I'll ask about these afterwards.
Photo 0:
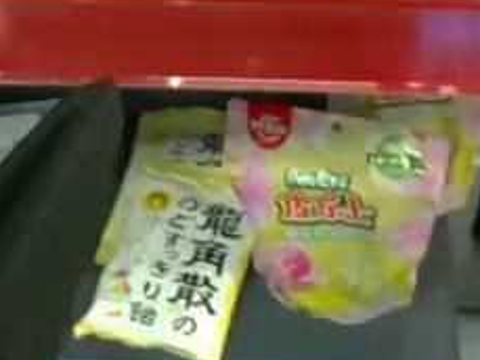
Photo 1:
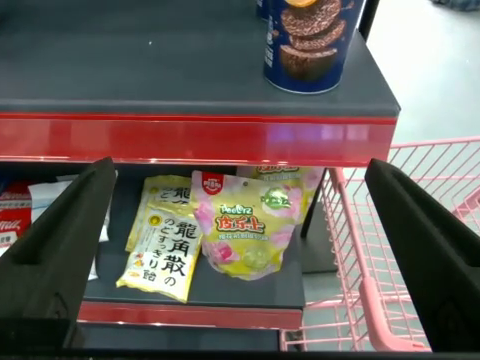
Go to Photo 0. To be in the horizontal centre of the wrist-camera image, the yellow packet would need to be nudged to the left.
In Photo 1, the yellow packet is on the left.
